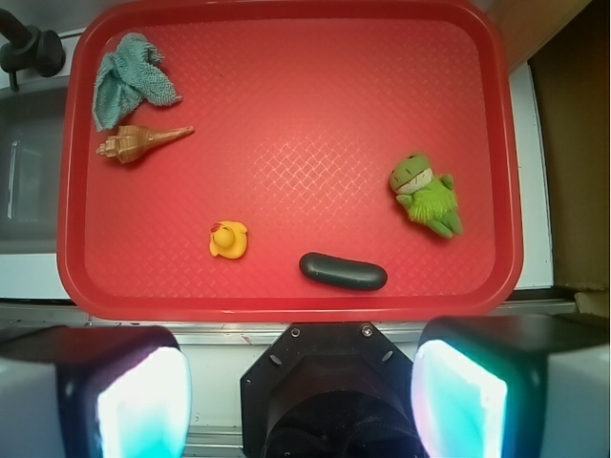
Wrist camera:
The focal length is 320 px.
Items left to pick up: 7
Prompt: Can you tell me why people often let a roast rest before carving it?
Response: Resting lets the juices settle back into the meat, so less runs out when it's cut.

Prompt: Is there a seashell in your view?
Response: Yes, there is.

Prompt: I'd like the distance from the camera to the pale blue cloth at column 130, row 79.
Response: 32.2 centimetres

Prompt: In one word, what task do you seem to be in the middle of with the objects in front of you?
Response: Sorting

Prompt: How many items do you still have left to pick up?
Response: I have 7 items left to pick up.

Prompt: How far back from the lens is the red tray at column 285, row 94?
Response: 33.1 centimetres

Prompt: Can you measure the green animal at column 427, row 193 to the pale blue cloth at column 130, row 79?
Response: 32.5 centimetres

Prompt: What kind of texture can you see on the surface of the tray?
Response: A fine crisscross pattern

